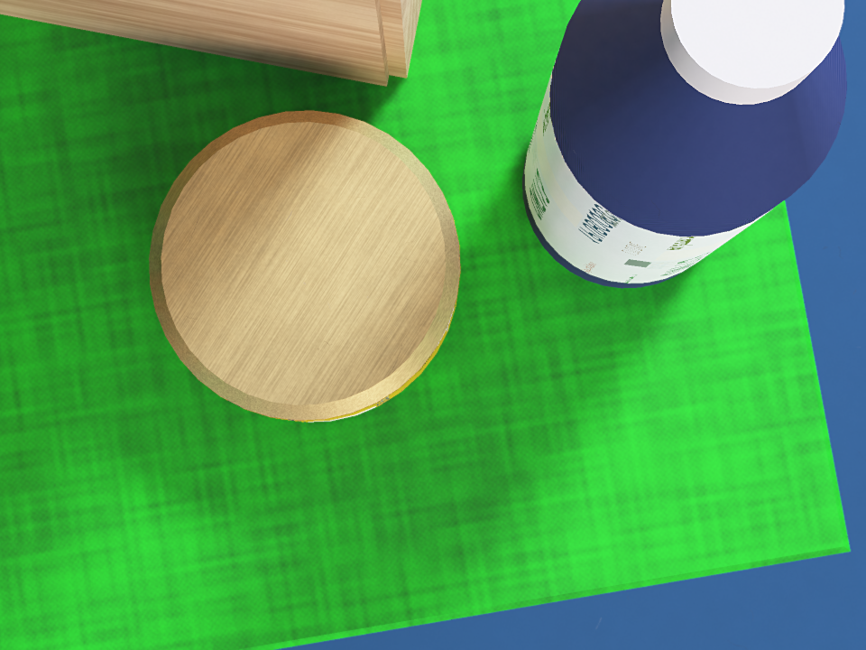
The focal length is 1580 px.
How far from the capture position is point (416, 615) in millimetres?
455

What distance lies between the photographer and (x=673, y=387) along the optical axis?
46.0 centimetres

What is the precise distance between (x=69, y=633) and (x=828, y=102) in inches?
10.43

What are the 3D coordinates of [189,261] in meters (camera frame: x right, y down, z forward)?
(-0.066, -0.017, 0.428)

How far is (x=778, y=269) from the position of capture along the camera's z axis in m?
0.463

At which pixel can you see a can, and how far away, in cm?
(305,266), 42.8 cm

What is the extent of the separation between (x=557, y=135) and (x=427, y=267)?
9.1 centimetres

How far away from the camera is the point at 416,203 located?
42.9 centimetres

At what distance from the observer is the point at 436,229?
0.428 metres

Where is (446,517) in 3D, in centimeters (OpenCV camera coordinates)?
(0.4, 5.6, 45.7)

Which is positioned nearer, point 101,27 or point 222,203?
point 222,203

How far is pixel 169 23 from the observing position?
0.441m

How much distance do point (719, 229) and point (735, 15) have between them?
0.249 ft

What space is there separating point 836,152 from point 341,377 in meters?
0.857

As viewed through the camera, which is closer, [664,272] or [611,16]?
[611,16]

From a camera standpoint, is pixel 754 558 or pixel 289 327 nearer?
pixel 289 327

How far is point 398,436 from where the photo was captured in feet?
1.506

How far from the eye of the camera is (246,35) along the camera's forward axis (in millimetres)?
437
